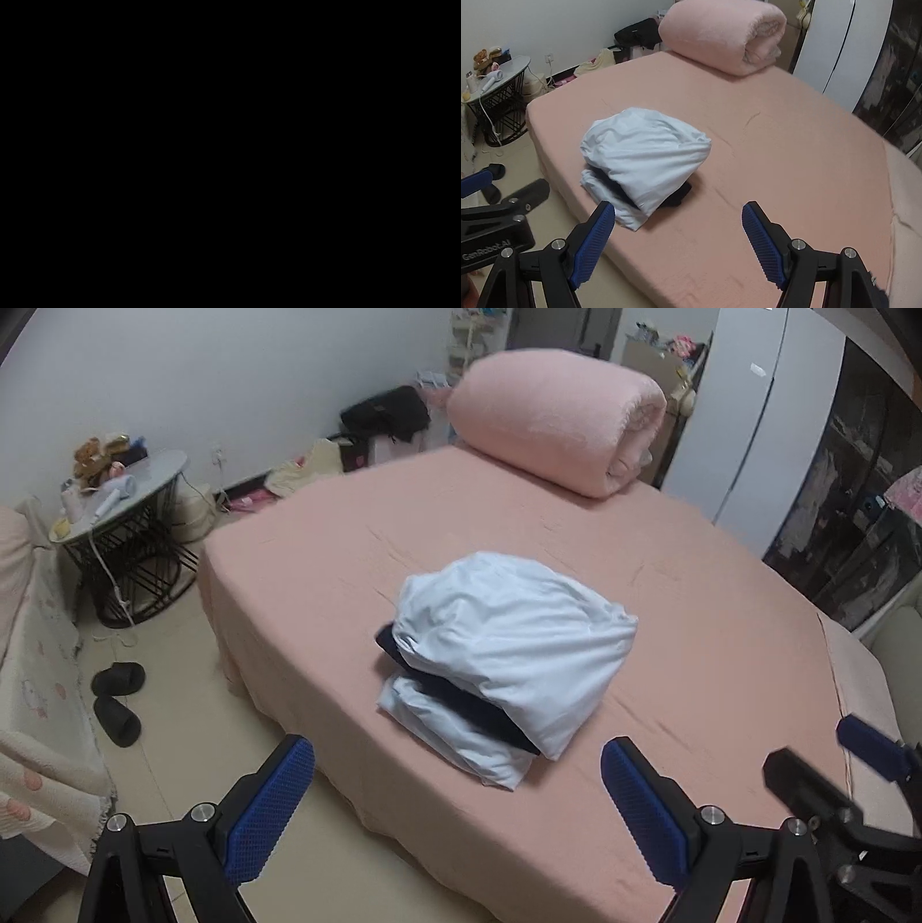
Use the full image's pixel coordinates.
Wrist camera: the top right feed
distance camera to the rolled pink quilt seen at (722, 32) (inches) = 33
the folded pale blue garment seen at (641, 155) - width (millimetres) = 267
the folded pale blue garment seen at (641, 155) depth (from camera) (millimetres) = 405
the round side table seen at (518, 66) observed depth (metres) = 1.07
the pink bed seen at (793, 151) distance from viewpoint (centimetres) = 66
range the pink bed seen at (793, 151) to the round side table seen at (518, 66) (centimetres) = 186
